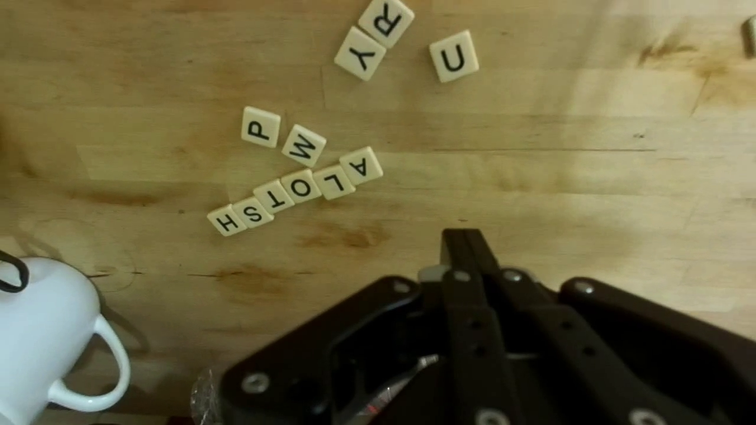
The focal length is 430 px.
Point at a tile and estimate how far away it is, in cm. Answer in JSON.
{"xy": [361, 54], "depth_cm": 20.1}
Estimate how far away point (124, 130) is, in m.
0.238
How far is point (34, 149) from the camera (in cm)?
24.9
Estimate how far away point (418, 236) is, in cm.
27.2
